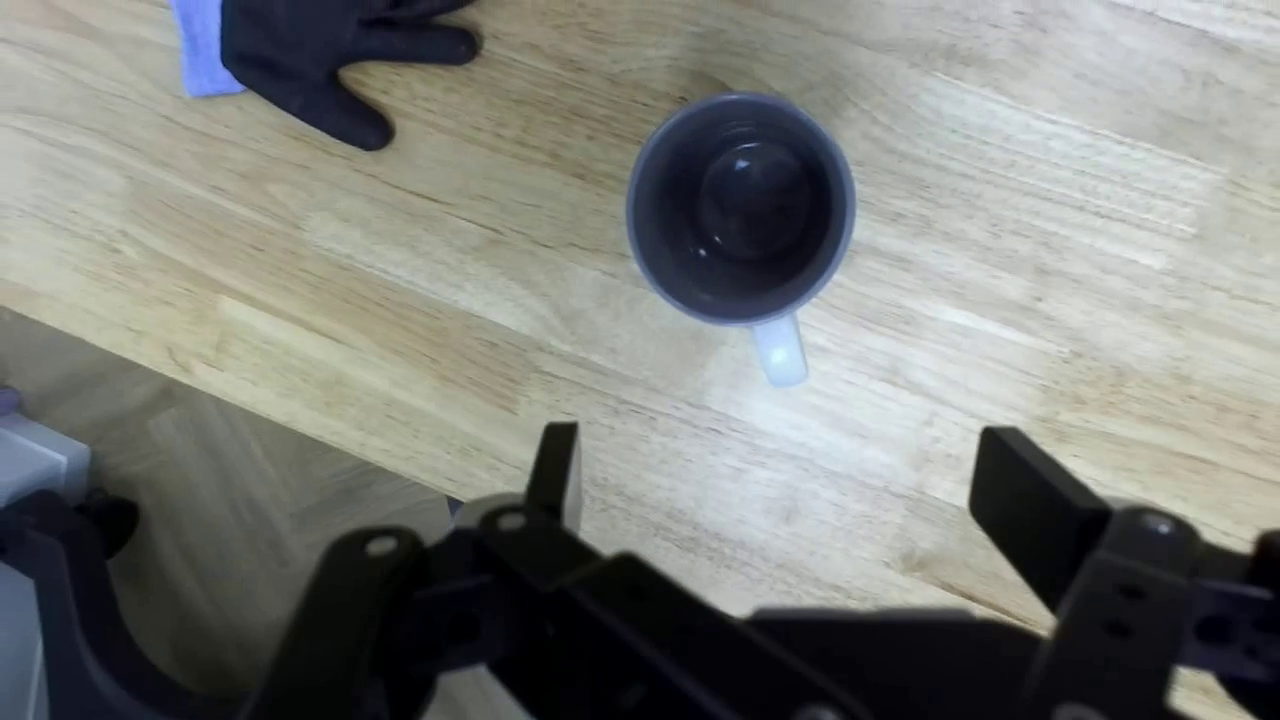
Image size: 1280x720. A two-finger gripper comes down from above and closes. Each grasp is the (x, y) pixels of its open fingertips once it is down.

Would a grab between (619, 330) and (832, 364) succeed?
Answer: No

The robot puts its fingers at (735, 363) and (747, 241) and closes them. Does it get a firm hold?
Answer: Yes

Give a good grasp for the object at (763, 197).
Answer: [[638, 141], [866, 163]]

